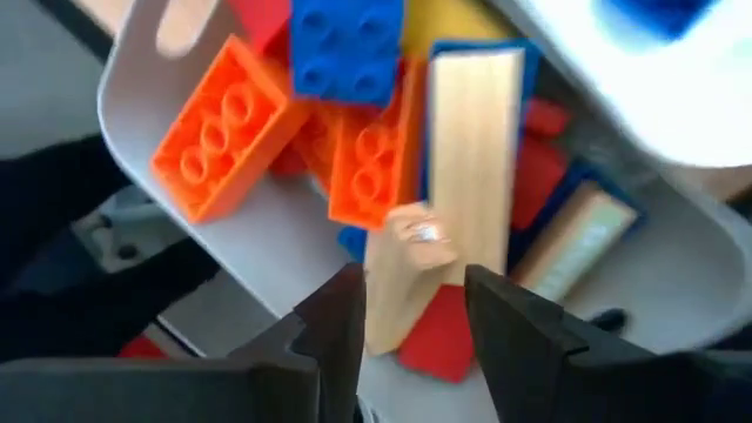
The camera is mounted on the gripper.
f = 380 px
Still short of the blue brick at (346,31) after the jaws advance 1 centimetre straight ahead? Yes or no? Yes.
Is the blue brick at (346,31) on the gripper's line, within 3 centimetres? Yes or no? No.
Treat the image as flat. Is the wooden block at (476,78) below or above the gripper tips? In the image, the wooden block at (476,78) is above the gripper tips.
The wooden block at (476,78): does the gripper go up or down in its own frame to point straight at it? It's up.
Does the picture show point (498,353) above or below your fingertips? In the picture, point (498,353) is below the fingertips.
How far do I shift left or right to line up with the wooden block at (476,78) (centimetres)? Probably 1.7 centimetres right.
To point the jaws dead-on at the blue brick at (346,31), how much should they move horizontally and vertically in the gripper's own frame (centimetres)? You'd move 2.1 centimetres left and 6.7 centimetres up.
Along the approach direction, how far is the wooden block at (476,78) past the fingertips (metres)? That'd be 0.023 metres.
